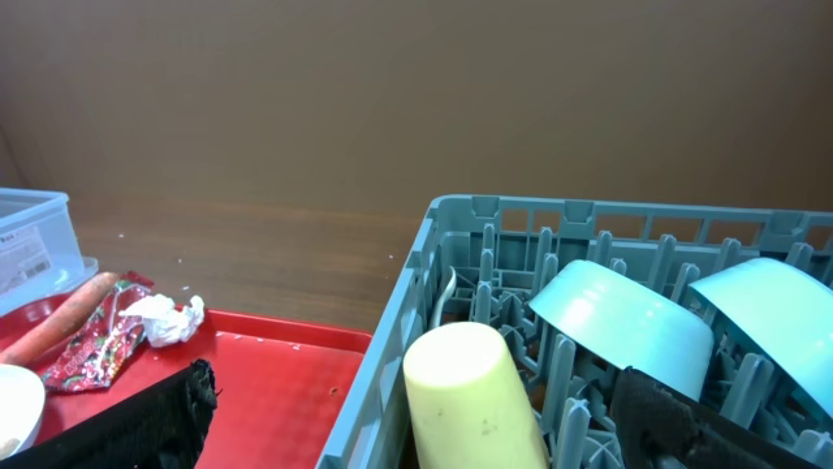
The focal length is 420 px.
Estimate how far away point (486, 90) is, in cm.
56.5
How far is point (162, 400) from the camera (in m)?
0.076
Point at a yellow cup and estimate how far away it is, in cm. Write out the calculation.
Location: (473, 418)
Endpoints: (411, 410), (524, 391)
Size in the image = sqrt((524 - 411)^2 + (410 - 391)^2) = 115 px
Actual size ≈ 6.1 cm
Depth = focal length * actual size / size in the image = 420 * 6.1 / 115 = 22.3 cm
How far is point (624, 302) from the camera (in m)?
0.249
